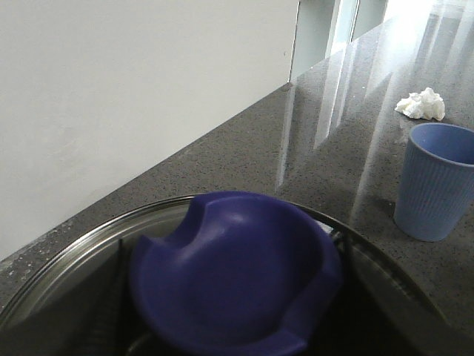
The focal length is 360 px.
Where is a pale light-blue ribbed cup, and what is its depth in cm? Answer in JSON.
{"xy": [437, 183], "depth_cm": 34.5}
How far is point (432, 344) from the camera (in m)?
0.068
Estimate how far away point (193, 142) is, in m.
0.530
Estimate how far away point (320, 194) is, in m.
0.452
